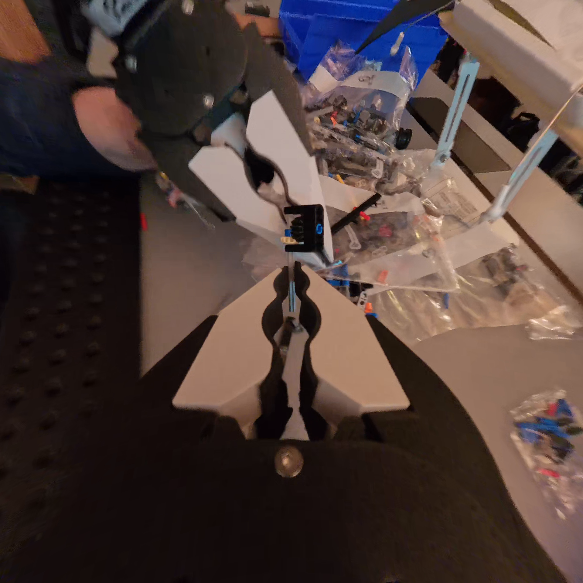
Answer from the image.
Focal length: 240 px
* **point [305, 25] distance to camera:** 22in
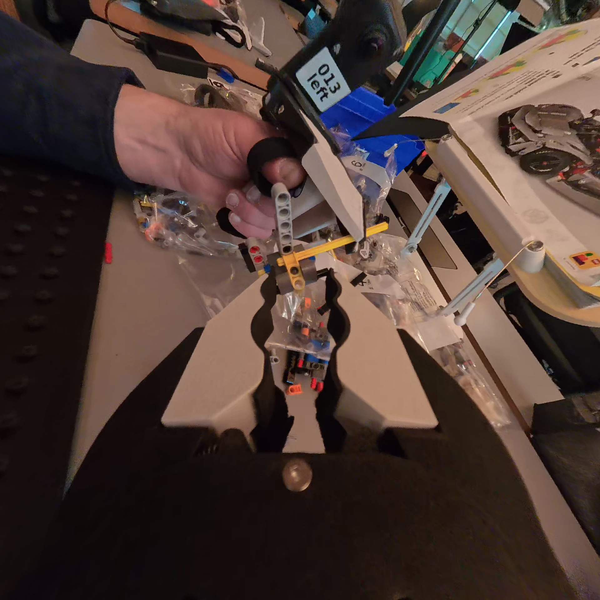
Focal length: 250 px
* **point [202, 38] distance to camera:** 22in
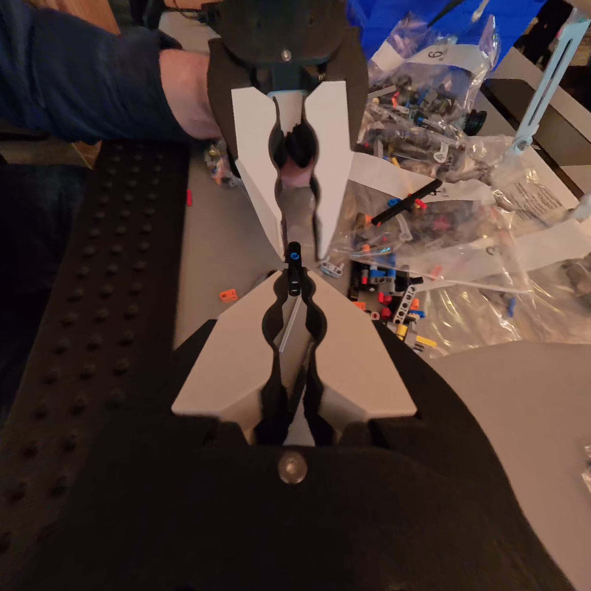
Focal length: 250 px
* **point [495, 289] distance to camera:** 10in
